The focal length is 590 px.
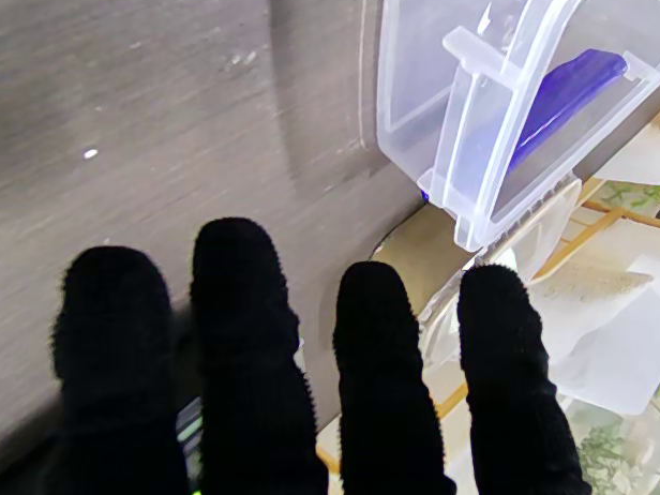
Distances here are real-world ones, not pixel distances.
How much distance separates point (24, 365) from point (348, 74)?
15.1cm

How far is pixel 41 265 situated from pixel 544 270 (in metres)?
0.561

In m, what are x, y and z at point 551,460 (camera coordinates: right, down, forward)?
(0.040, 0.039, 0.101)

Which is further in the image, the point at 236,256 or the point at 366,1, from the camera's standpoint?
the point at 366,1

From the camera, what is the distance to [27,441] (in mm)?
221

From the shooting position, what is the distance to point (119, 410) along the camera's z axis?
0.284 feet

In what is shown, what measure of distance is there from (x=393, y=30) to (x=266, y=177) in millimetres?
74

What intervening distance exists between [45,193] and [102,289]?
3.06 inches

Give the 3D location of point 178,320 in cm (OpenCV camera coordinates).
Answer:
(-6.0, 3.0, 24.1)

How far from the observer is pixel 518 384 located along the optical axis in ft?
0.356

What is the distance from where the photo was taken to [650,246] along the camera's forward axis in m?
0.648

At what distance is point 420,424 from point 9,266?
12.1 cm

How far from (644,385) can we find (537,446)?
49.8 cm

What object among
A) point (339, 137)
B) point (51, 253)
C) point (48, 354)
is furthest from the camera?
point (339, 137)

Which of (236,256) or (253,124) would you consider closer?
(236,256)

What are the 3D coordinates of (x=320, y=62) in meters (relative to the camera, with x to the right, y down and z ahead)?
(-0.002, -0.065, 0.210)

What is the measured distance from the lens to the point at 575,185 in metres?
0.391

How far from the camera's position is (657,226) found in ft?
2.208

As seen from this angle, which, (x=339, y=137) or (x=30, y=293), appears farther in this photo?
(x=339, y=137)

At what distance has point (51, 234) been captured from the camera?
0.559 feet

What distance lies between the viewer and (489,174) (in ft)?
0.703

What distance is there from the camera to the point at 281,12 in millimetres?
181

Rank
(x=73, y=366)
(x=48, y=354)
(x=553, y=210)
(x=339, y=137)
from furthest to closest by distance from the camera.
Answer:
(x=553, y=210) > (x=339, y=137) > (x=48, y=354) > (x=73, y=366)
